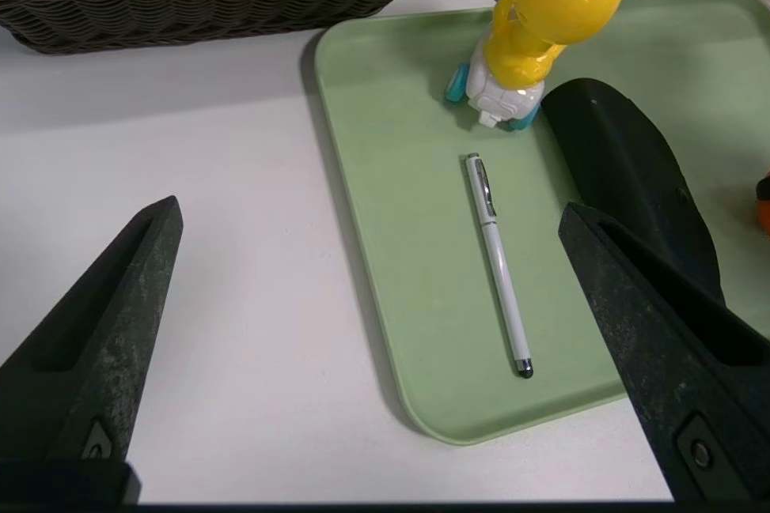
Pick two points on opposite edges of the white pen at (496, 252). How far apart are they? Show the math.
Real size ≈ 13.8 cm
Endpoints: (472, 153), (526, 377)
Size in pixels = √((526 - 472)² + (377 - 153)²) = 230 px
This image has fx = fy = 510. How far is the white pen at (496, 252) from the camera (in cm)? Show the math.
Depth = focal length × real size / size in pixels = 510 × 13.8 / 230 = 30.6 cm
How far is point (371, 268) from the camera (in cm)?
28.9
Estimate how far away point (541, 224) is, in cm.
32.4
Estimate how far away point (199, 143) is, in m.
0.30
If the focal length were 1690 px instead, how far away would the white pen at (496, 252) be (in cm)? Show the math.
Depth = focal length × real size / size in pixels = 1690 × 13.8 / 230 = 101.4 cm
